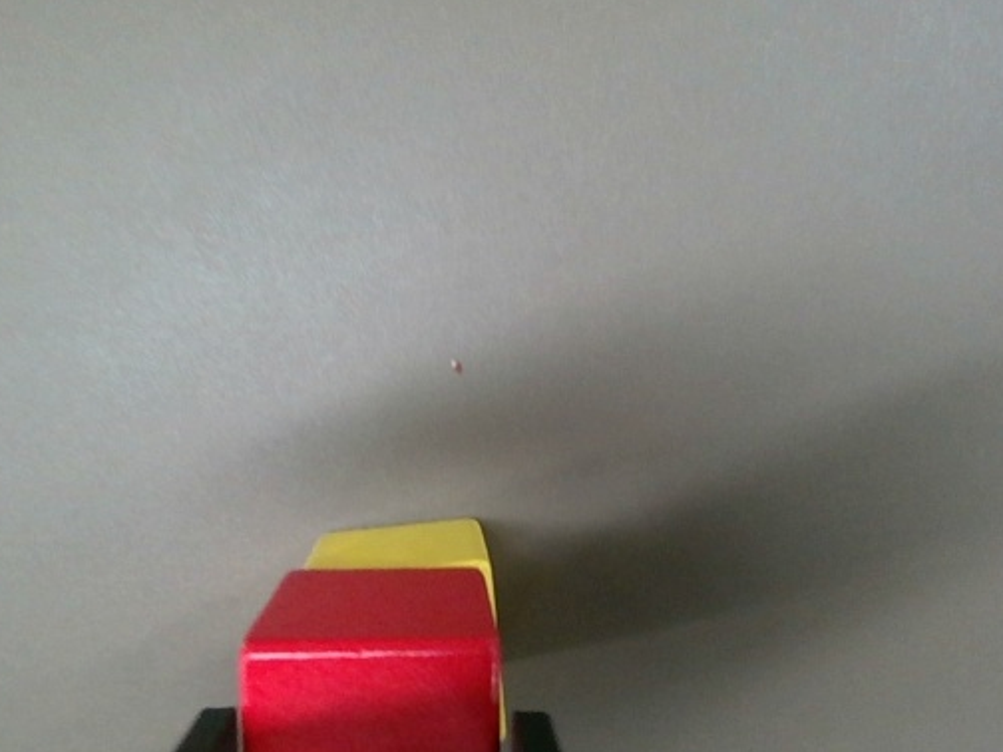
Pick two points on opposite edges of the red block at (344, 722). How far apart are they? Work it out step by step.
Real size: about 4.7 cm
Opposite edges: (243, 722), (496, 722)
Apparent size = 496 - 243 = 253 px
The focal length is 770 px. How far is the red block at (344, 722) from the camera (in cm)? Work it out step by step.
Distance from the camera = focal length * real size / apparent size = 770 * 4.7 / 253 = 14.3 cm
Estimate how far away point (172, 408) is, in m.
0.237
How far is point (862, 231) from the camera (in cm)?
23.1
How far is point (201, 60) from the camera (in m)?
0.222
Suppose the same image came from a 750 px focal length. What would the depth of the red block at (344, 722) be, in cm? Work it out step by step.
Distance from the camera = focal length * real size / apparent size = 750 * 4.7 / 253 = 13.9 cm
